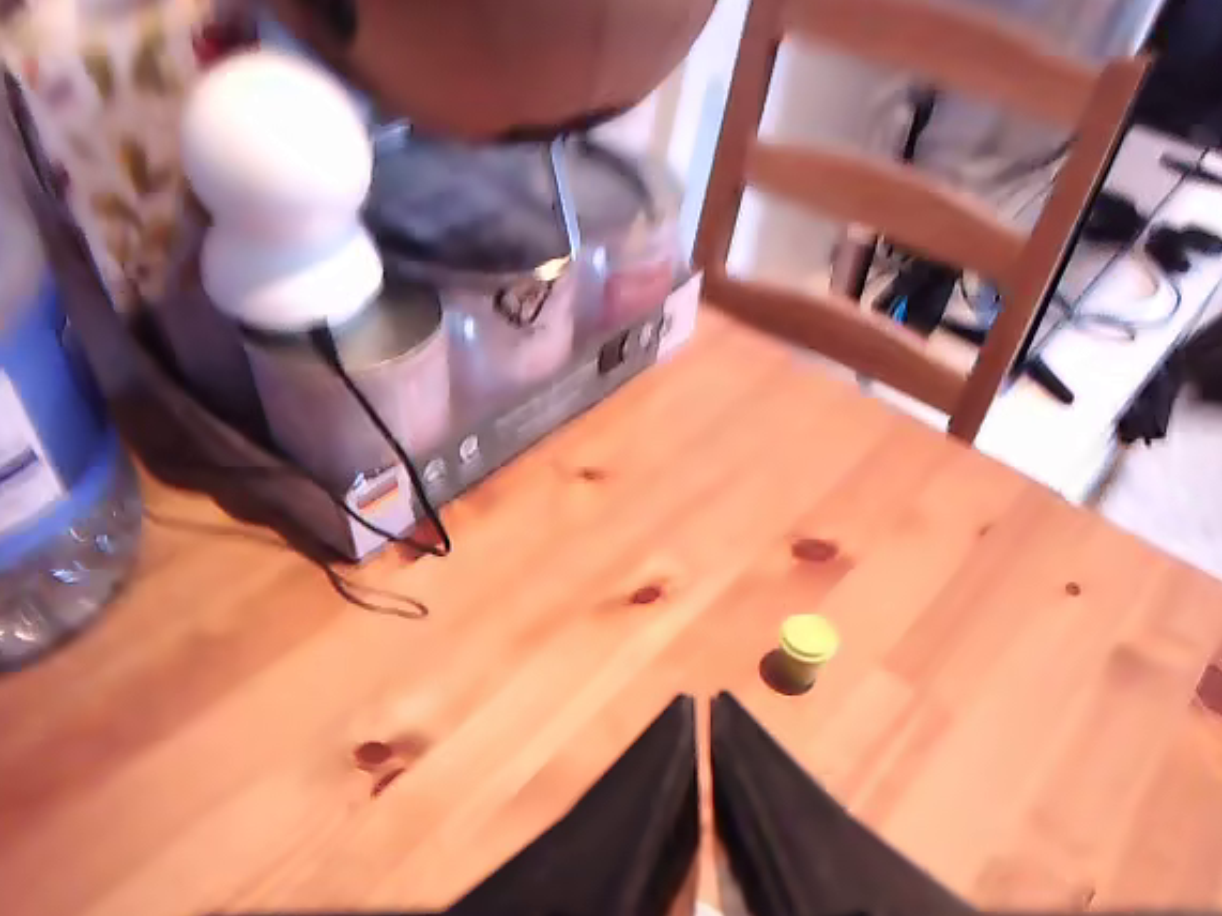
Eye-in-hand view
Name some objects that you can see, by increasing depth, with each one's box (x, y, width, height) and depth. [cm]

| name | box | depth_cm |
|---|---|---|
| white round-topped device | [182, 51, 201, 281] | 41.3 |
| metal can | [244, 280, 208, 210] | 48.7 |
| yellow bottle cap | [779, 614, 60, 49] | 49.7 |
| cardboard tray | [122, 276, 578, 285] | 56.7 |

